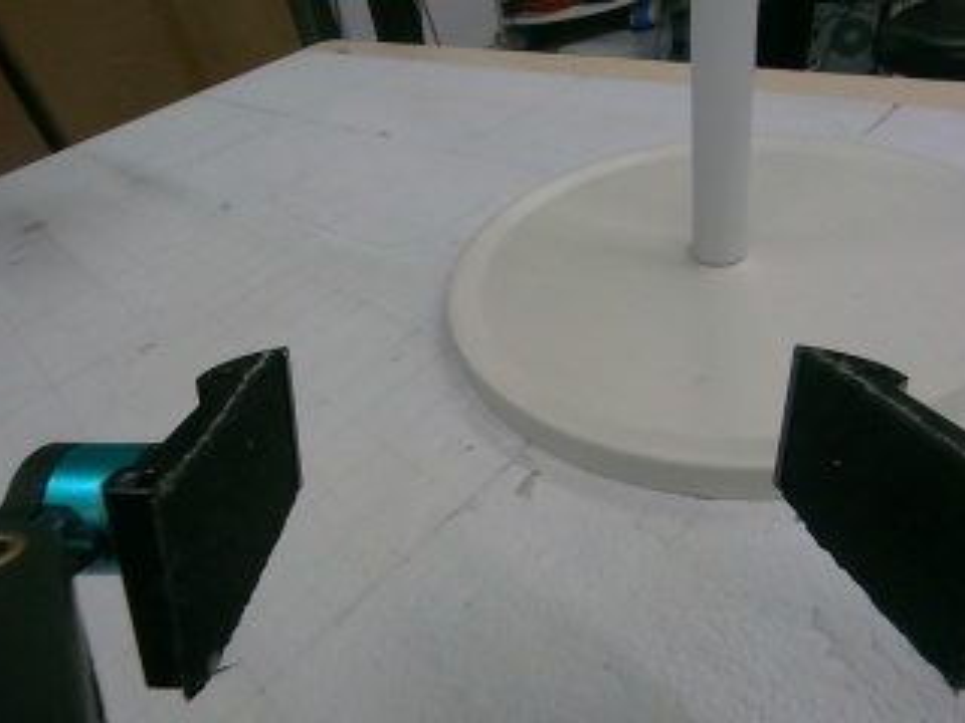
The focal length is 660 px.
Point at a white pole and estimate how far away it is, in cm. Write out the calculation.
Pixel: (725, 233)
Edges: (695, 132), (749, 132)
Size in the image = 749 - 695 = 54 px
True size ≈ 1.7 cm
Distance = focal length * true size / size in the image = 660 * 1.7 / 54 = 20.8 cm
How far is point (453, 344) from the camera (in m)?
0.236
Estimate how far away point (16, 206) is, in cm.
50.3
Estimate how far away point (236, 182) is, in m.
0.439
